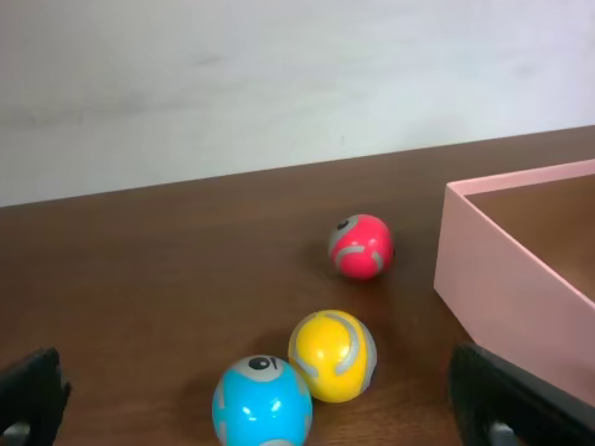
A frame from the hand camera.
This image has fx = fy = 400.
Please give distance of the point at (329, 128) from the point at (221, 268). (in metres) Digits only.
0.294
How far off is the point at (412, 207) from the point at (588, 352), in metres? Digits only.
0.290
Which is the far one, the point at (573, 25) or the point at (221, 268)?
point at (573, 25)
